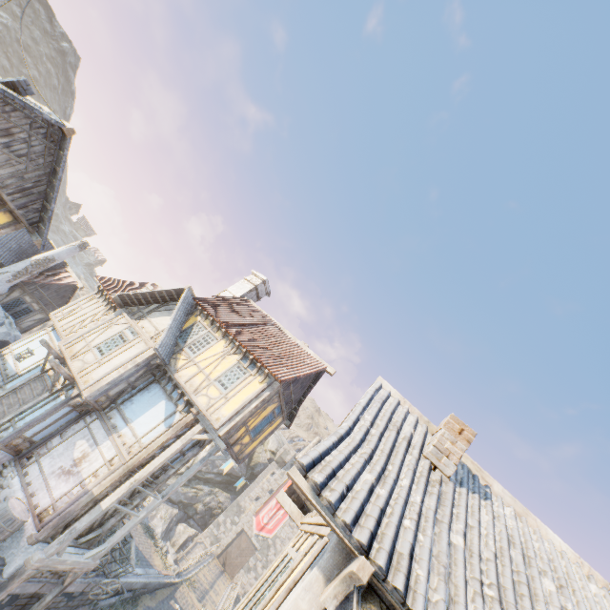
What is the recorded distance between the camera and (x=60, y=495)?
10711 mm

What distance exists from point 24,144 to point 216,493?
43.2 m

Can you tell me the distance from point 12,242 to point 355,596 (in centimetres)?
2873

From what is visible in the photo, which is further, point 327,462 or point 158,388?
point 158,388

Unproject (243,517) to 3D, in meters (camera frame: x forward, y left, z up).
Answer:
(38.78, 7.82, -26.97)

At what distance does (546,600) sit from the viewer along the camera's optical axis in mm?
4215

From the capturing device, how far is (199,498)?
1570 inches

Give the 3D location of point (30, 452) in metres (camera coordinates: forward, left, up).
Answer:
(11.65, 10.50, -5.62)

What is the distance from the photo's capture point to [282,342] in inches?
631

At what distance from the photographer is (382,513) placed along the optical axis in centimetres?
368

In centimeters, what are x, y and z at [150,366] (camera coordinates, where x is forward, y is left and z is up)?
(1342, 682, -271)

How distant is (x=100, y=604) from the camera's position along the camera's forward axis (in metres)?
14.5

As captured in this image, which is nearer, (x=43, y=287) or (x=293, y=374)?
(x=293, y=374)

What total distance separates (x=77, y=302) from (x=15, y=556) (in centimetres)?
1239

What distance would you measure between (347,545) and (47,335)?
2027cm

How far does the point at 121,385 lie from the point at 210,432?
4406 mm

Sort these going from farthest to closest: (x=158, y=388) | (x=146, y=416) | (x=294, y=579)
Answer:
1. (x=158, y=388)
2. (x=146, y=416)
3. (x=294, y=579)

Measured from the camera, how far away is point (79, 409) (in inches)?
492

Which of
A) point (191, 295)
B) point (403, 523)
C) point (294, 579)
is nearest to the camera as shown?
point (294, 579)

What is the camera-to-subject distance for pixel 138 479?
35.6 ft

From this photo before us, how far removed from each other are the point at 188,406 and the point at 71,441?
4466mm

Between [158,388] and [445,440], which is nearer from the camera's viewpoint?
[445,440]

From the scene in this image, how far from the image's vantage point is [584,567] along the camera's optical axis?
5.34 m
